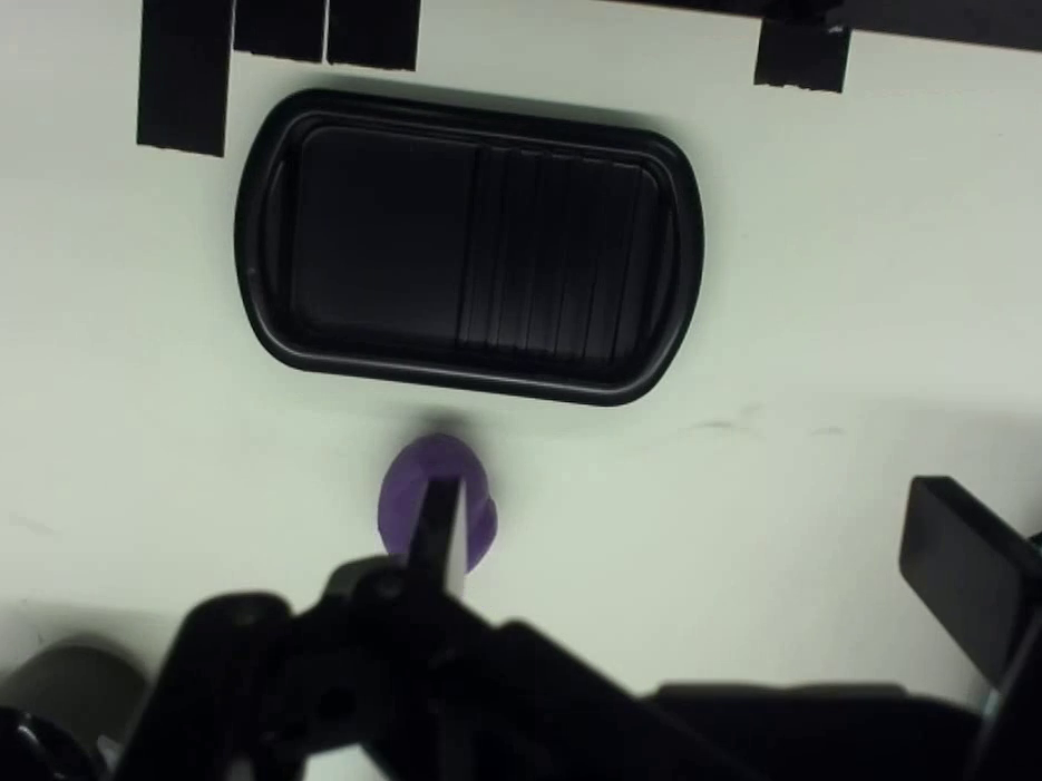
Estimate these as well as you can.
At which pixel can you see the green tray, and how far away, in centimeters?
Can't see any green tray.
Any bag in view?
No.
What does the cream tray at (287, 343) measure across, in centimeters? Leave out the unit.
Not in frame.
Estimate the physical length of the black tray at (361, 245) from the picture. Report lengths in centimeters. Leave out the unit.
26.5
